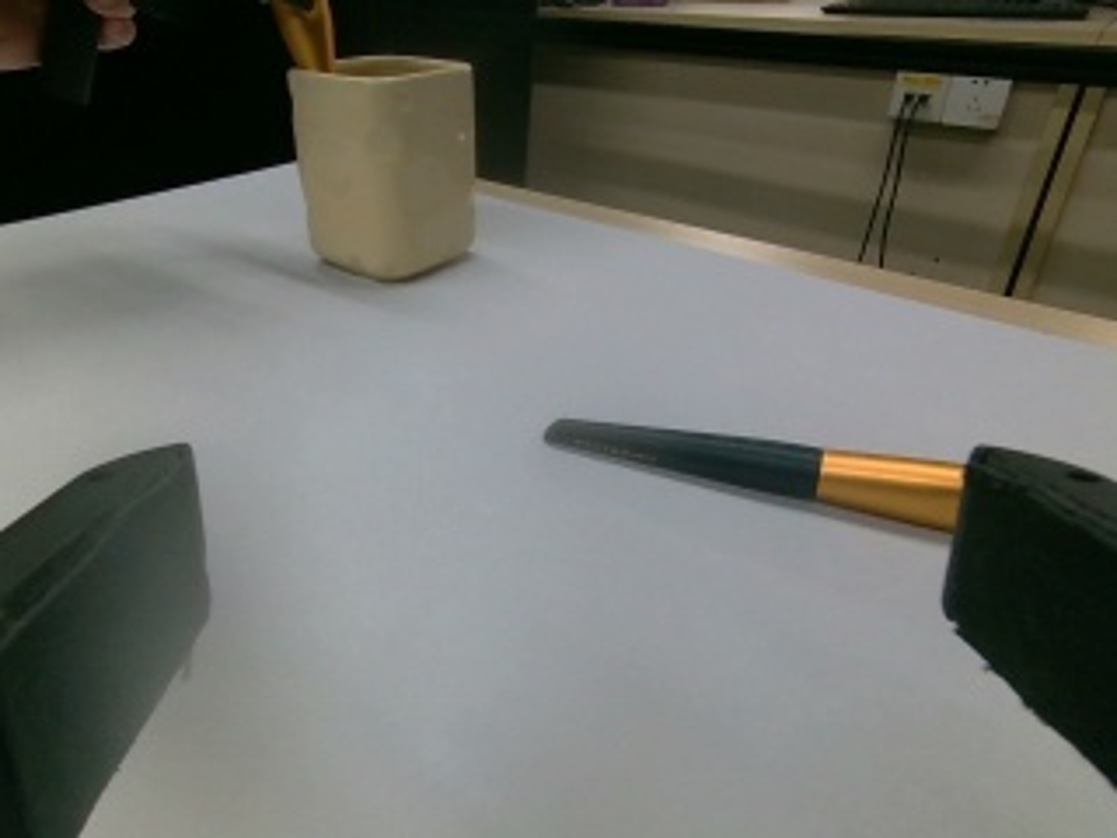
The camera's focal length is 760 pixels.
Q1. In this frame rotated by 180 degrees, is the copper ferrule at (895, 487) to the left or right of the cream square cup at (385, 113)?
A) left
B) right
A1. A)

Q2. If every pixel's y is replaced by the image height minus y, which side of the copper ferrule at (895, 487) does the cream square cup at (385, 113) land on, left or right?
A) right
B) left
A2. B)

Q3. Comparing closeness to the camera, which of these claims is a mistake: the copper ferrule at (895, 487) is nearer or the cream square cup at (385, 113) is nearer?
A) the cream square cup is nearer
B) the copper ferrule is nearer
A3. A)

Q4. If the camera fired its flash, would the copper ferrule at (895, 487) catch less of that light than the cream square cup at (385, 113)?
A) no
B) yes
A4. A)

